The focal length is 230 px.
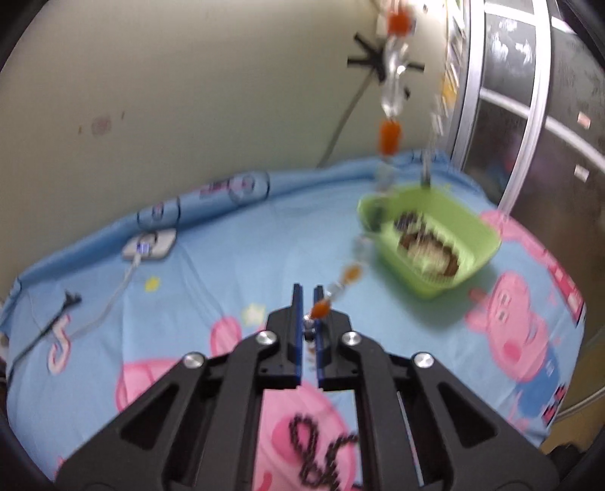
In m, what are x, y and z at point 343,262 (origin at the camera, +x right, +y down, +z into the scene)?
(0.048, 0.029, 0.294)

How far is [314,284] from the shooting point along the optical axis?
0.267 metres

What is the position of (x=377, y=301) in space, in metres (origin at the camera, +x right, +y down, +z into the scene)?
(0.081, 0.069, 0.247)

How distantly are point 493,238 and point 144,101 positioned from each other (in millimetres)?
523

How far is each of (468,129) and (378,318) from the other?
0.585 meters

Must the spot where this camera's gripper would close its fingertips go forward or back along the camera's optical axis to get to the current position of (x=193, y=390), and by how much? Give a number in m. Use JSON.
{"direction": "back", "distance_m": 0.079}

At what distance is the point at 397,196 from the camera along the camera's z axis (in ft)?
1.087

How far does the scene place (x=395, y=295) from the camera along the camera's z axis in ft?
0.824

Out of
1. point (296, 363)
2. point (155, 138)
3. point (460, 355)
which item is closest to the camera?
point (296, 363)

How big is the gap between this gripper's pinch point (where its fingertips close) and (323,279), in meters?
0.144

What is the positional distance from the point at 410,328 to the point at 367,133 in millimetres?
384

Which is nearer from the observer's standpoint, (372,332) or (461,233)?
(372,332)

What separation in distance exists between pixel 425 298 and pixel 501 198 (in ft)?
1.423

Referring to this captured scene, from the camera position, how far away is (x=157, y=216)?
0.312m

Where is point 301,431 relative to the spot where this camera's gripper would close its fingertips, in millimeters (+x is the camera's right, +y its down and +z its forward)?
(-3, 126, 16)

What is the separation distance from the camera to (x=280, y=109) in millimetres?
334

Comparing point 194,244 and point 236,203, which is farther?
point 236,203

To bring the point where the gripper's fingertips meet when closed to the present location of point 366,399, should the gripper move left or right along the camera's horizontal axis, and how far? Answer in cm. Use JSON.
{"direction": "right", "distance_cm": 1.7}

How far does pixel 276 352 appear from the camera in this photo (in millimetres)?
76

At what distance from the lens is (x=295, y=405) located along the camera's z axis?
0.165 meters

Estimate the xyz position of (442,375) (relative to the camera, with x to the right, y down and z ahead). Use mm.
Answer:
(43, 43, 55)

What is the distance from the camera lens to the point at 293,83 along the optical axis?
12.34 inches

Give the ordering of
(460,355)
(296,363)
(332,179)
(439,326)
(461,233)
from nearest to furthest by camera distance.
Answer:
(296,363)
(460,355)
(439,326)
(461,233)
(332,179)

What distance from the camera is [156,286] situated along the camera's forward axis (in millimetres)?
259

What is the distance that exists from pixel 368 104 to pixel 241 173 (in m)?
0.281

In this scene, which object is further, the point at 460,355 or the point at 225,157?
the point at 225,157

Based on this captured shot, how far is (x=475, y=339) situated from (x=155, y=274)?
0.414 m
